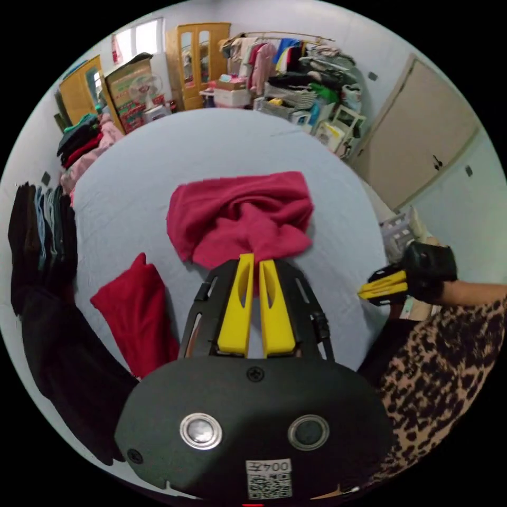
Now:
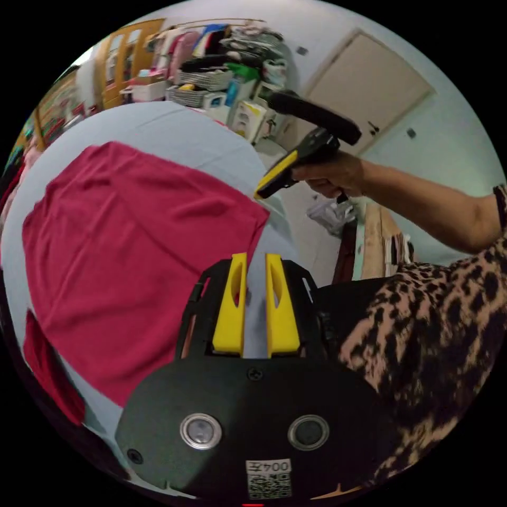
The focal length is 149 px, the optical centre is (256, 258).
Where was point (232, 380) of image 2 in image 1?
on the gripper
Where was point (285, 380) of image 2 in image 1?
on the gripper
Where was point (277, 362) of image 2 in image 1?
on the gripper
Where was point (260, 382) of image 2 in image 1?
on the gripper
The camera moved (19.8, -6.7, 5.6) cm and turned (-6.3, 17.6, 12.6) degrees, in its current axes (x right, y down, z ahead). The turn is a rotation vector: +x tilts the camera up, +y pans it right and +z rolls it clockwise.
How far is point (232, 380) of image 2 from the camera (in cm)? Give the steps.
Same point in image 1: it moves with the camera, so can't triangulate
Depth by eye ≈ 4.3 cm
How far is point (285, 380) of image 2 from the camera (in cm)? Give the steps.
Same point in image 1: it moves with the camera, so can't triangulate
Depth by eye ≈ 4.3 cm
